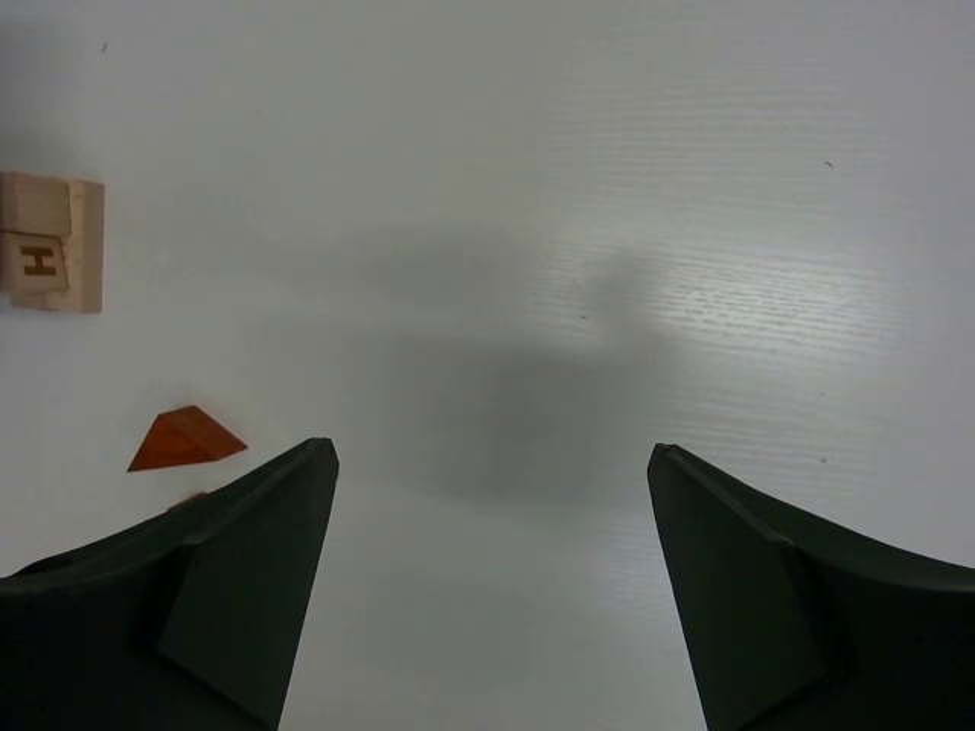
Which image half, left or right, should the arm drop a lid in so it shares a side with the wedge?
Answer: left
Does the wedge fall inside the right half of the frame?
Answer: no
If the tower were nudged toward the picture's centre line, which way would it travel, right or left?
Answer: right
Which is nearer to bumping into the top border of the picture: the wedge or the tower?
Answer: the tower
